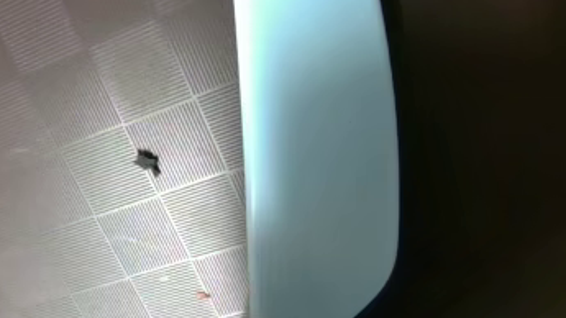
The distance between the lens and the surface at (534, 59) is 3 inches.
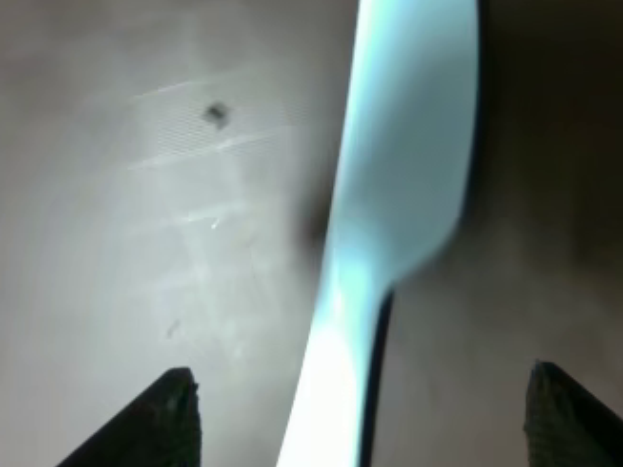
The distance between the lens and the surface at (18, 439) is 6 inches.
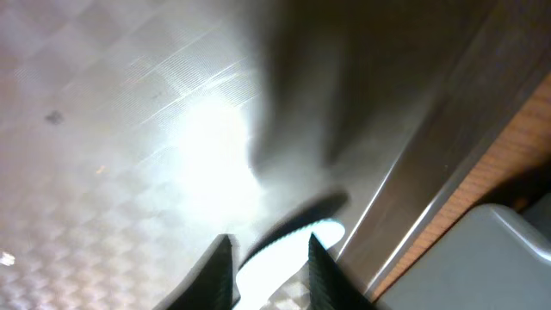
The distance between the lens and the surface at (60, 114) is 4 inches.
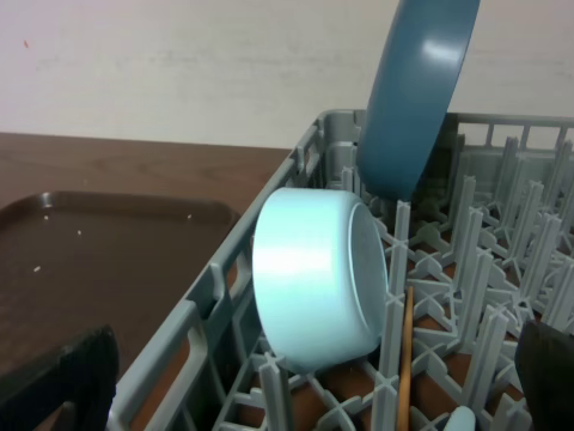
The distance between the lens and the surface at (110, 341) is 4 inches.
